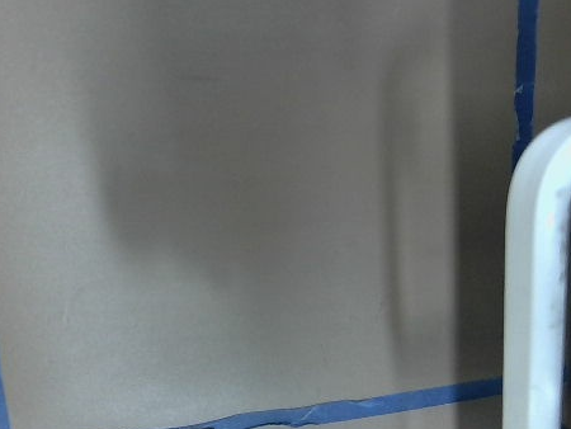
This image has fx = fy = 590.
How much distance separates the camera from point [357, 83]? 0.25 m
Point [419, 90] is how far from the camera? 0.26 m
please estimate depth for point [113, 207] 0.25 m
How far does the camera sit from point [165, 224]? 0.25 m
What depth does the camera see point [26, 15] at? 0.23 m
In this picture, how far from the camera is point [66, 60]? 0.24 m
